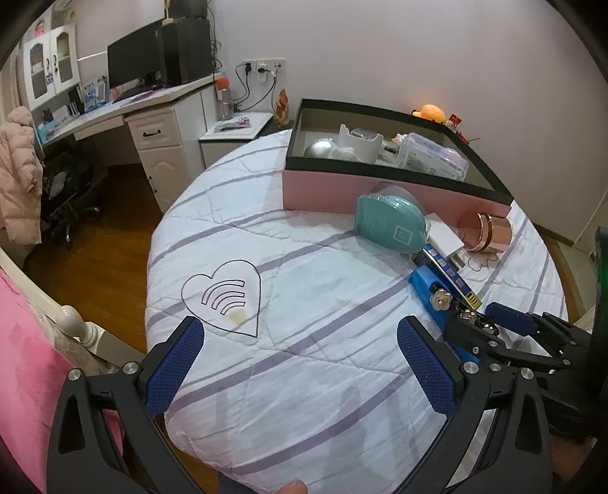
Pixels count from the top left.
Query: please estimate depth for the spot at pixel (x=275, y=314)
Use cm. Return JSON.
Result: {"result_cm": 16}
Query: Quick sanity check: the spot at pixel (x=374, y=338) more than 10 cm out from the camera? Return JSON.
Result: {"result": true}
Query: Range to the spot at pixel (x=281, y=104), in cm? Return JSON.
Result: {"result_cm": 102}
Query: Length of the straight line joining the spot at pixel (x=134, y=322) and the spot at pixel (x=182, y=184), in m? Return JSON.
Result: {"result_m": 0.71}
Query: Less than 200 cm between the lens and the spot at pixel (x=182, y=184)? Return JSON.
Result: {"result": true}
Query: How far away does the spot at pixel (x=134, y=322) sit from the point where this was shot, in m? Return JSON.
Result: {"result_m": 0.83}
